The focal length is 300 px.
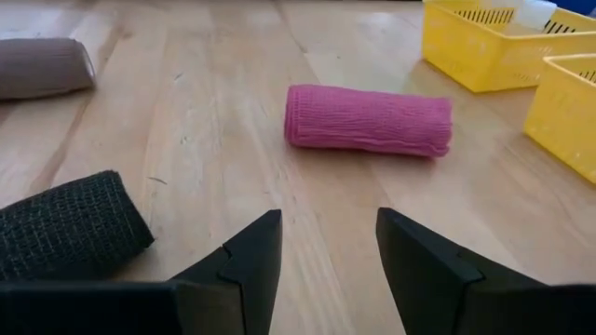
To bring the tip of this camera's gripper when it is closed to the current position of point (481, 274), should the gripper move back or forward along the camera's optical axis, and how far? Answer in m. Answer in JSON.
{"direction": "back", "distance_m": 0.048}

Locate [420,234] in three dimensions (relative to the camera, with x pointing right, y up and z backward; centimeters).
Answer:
(3.3, -1.8, -8.2)

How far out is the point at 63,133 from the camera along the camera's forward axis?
0.201m

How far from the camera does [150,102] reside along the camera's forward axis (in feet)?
0.777

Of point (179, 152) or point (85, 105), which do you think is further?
point (85, 105)

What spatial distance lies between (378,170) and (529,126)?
14.0cm

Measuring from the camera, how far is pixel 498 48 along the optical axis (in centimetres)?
27.0

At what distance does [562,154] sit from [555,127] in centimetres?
2.1

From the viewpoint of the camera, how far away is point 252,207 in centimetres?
17.1

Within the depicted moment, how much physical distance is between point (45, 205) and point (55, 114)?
13.2 centimetres

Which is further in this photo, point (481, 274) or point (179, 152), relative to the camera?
point (179, 152)

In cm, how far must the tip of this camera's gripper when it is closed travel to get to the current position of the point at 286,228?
5.8

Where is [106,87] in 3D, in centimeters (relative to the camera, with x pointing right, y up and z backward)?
(-15.8, 6.6, -24.7)

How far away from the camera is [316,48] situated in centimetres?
34.4

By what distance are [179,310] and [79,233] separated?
0.109 metres

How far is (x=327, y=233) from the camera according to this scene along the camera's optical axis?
164 millimetres

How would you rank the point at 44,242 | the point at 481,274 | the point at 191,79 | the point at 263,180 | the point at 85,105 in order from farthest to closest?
1. the point at 191,79
2. the point at 85,105
3. the point at 263,180
4. the point at 44,242
5. the point at 481,274

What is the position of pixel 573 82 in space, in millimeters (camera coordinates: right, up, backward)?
(181, 57, -198)

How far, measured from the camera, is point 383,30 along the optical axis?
0.411 m

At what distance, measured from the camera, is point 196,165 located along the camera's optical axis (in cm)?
19.1

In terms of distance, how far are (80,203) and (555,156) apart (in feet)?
0.999

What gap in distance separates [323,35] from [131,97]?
0.239m

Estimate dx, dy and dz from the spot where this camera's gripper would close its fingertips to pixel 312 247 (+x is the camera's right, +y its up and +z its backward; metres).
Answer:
(-0.004, -0.022, -0.047)

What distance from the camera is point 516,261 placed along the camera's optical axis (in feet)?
0.528

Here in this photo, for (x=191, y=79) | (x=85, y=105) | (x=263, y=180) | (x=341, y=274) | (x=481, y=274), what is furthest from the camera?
(x=191, y=79)

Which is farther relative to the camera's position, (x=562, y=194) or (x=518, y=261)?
(x=562, y=194)

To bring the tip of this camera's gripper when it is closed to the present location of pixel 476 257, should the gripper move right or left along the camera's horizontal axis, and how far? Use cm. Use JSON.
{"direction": "right", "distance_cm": 3.0}
